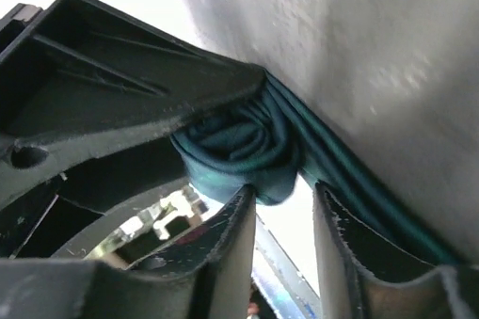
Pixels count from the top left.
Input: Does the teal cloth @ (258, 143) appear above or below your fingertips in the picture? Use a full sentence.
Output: The teal cloth @ (258, 143) appears above the fingertips in the picture.
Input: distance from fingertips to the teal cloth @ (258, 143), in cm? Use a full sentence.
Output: The gap between the jaw tips and the teal cloth is about 2.7 centimeters.
